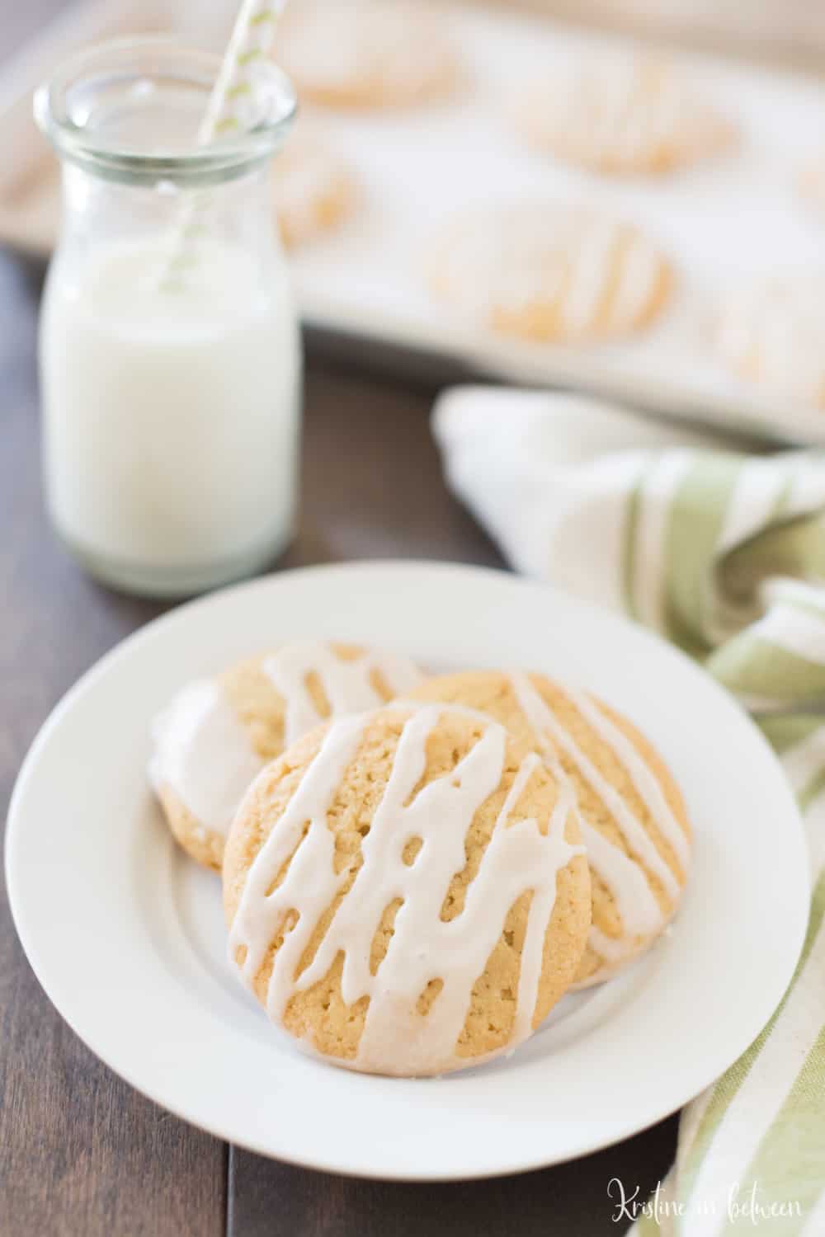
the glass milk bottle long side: 13.7 centimeters
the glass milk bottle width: 6.1 centimeters
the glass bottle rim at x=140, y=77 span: 6.0 centimeters
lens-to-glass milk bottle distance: 52.5 centimeters
